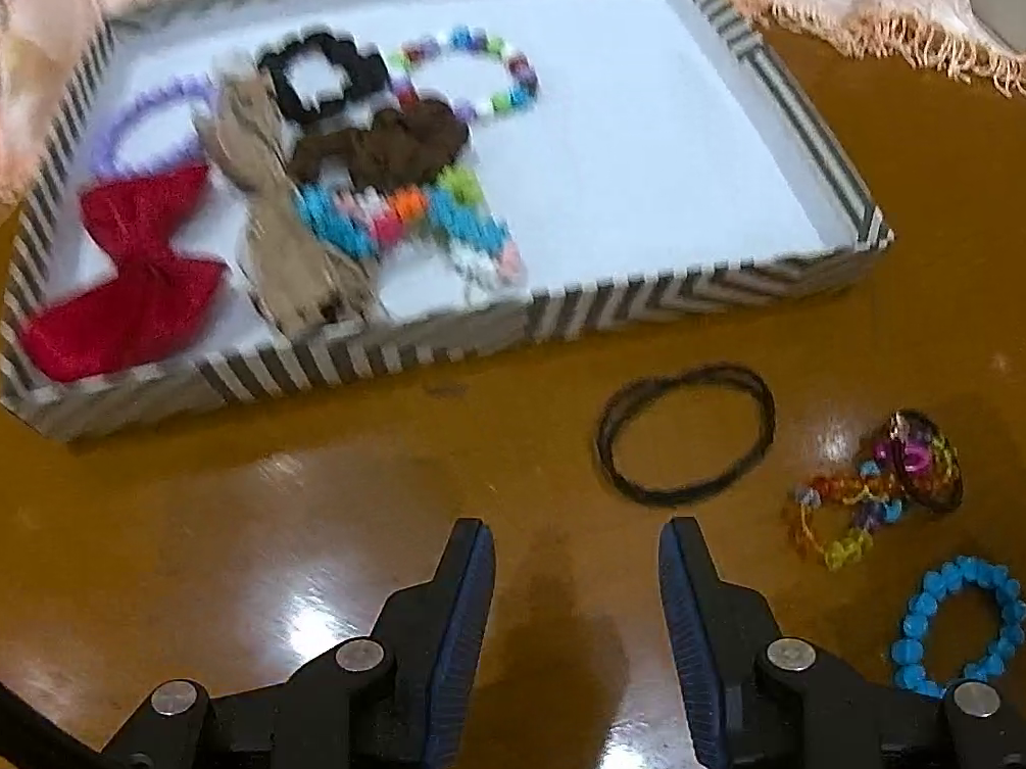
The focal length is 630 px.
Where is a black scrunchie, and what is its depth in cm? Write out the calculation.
Location: (638, 396)
Endpoints: (673, 376), (702, 499)
Size in pixels = sqrt((702 - 673)^2 + (499 - 376)^2) = 126 px
Real size: about 4.5 cm
Depth = focal length * real size / size in pixels = 630 * 4.5 / 126 = 22.5 cm
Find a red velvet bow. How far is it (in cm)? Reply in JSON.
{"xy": [150, 309], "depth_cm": 17.5}
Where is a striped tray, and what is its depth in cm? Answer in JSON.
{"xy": [672, 176], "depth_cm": 26.2}
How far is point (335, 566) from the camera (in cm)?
17.3
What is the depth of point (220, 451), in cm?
18.2
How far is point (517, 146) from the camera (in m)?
0.255
